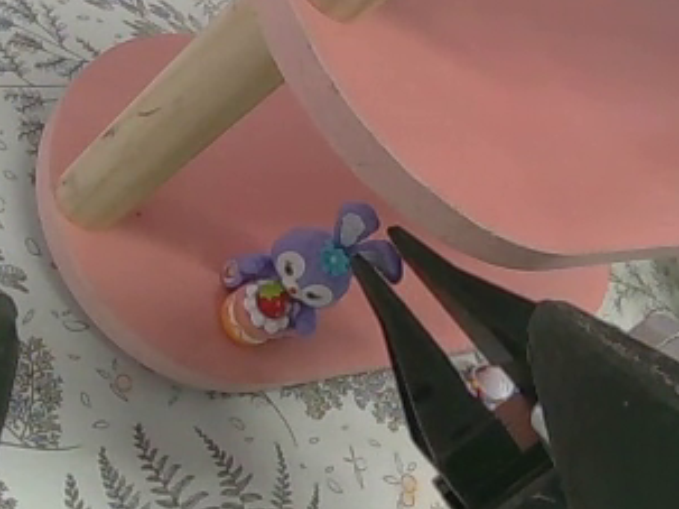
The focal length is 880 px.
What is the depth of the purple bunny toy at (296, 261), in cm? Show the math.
Physical span ≈ 3.5 cm
Edge pixels: (283, 234), (320, 308)
Span in pixels = √((320 - 283)² + (308 - 234)²) = 83 px
Distance from the camera = focal length × physical span / span in pixels = 880 × 3.5 / 83 = 37.1 cm
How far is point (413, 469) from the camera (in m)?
0.454
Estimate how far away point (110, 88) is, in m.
0.400
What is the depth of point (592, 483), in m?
0.120
